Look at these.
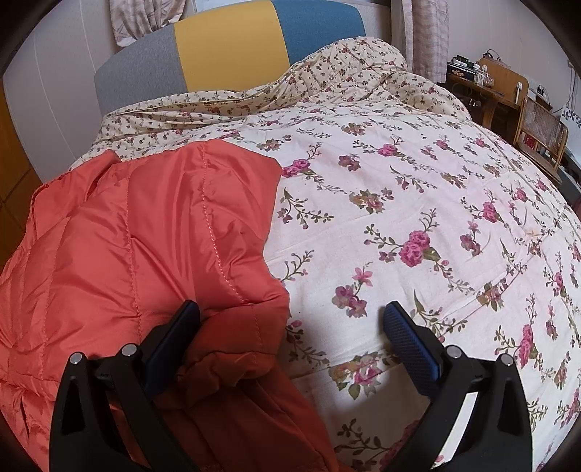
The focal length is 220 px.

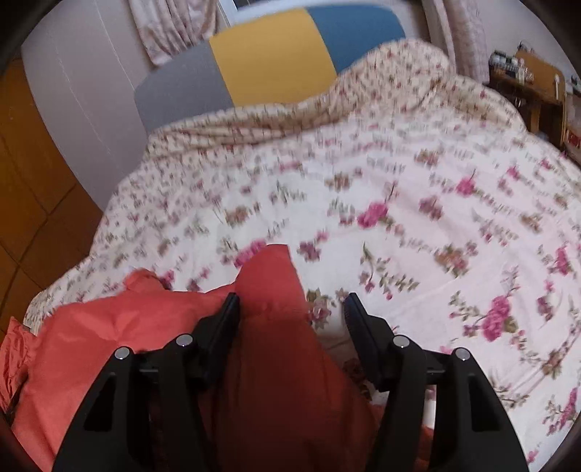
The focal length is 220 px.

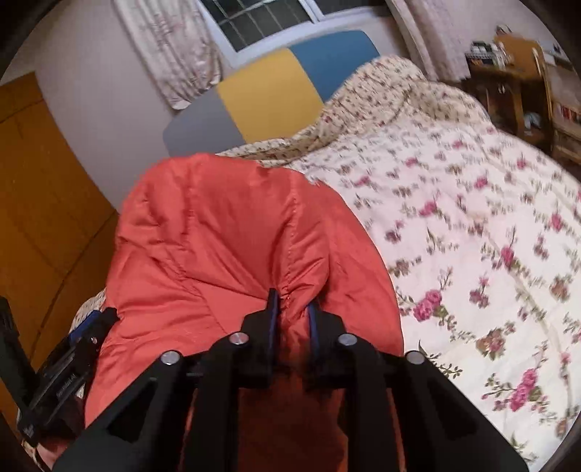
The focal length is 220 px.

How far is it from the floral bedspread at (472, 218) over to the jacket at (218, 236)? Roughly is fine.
Roughly 248 millimeters in a straight line.

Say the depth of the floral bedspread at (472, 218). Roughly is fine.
Approximately 181 millimeters.

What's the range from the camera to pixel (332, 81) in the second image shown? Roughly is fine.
It's 624 millimeters away.

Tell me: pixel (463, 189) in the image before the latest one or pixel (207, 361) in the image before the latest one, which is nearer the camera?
Pixel (207, 361) in the image before the latest one, it seems.

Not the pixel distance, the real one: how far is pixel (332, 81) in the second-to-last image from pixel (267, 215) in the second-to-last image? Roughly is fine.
I'd say 704 millimeters.

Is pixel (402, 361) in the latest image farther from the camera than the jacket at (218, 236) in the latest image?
no

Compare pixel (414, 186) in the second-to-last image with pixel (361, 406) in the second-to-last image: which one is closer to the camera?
Pretty sure it's pixel (361, 406) in the second-to-last image.

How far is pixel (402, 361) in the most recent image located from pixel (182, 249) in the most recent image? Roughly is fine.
About 146 millimeters apart.

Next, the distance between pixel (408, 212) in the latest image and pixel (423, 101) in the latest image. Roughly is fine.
717 millimeters or so.

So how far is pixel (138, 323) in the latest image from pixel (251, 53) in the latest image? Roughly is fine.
Just about 1433 millimeters.

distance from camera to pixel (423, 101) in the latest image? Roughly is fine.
The depth is 602 millimeters.

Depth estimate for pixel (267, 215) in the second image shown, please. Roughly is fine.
Estimated at 204 millimeters.

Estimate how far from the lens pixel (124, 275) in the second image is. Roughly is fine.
I'd say 223 millimeters.

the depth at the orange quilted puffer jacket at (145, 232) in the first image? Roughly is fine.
The depth is 115 millimeters.

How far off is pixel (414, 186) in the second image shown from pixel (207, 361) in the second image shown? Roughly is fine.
Somewhere around 194 millimeters.

